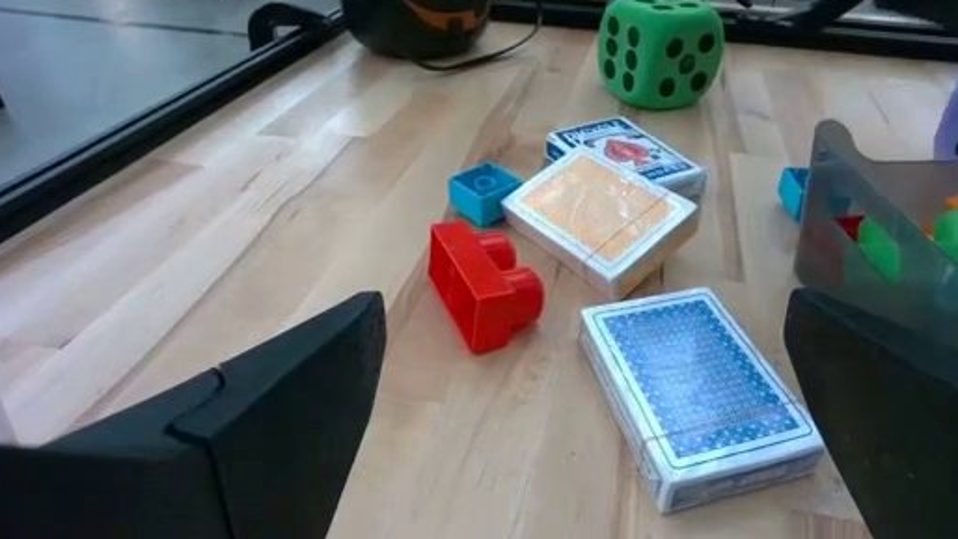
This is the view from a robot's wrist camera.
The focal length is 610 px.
[request] On which side of the gripper's jaws does the red block at pixel (491, 290) appear in the photo, left or right?
[1] left [2] right
[reply] [1] left
[request] To get the green die to the horizontal middle of the wrist-camera image, which way does it need to be moved sideways?
[1] left [2] right
[reply] [1] left
[request] In the photo, does the blue block at pixel (479, 185) need to be moved right or left to come in line with the stationary gripper?
[1] right [2] left
[reply] [1] right
[request] Is 70mm forward too short, in the sense that the gripper's fingertips would stop short of the red block at pixel (491, 290)?
[1] No [2] Yes
[reply] [2] Yes
